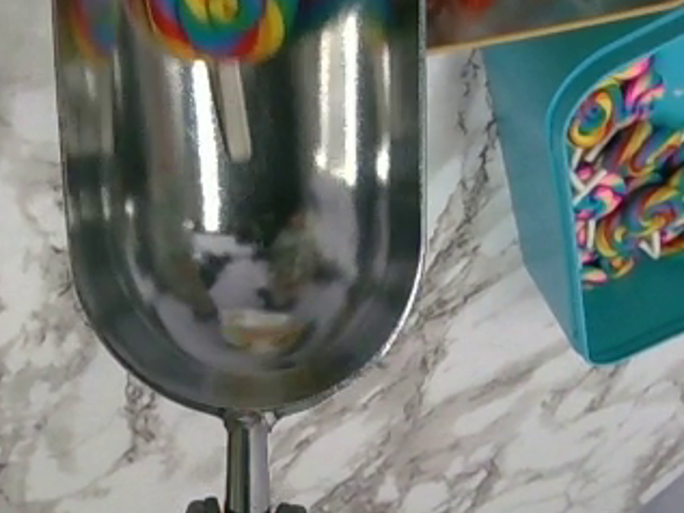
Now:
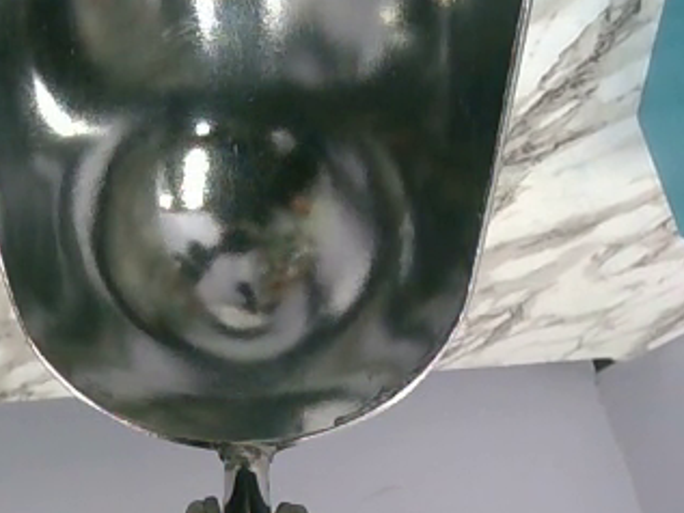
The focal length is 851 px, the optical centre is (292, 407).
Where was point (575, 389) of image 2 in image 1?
out of view
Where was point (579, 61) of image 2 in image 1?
[455, 224]
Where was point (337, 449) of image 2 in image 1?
out of view
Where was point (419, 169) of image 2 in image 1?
moved
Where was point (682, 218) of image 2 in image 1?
[572, 336]
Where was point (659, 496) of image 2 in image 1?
out of view
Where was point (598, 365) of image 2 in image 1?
out of view
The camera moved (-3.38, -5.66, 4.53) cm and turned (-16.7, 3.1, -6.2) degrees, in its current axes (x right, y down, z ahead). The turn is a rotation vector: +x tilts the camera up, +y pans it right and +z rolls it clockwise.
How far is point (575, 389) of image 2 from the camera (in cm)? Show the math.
Match in image 1: out of view, so can't triangulate
Depth ≈ 79.4 cm
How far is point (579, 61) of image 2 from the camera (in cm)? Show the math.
Match in image 1: (455, 224)
Lens distortion: small
Without the rotation = (455, 224) rotated by (16.7, -3.1, 6.2) degrees = (458, -38)
Shift in x = 458 - 579 = -121 px
Pixels from centre = 458 - 292 = 166 px
Depth = (focal length · move right - pixels from centre · move ahead) / shift = (851 · (-3.38) - 166 · 4.53) / (-121) = (-2876.38 - 751.98) / (-121) = -3628.36 / (-121) = 30.0 cm
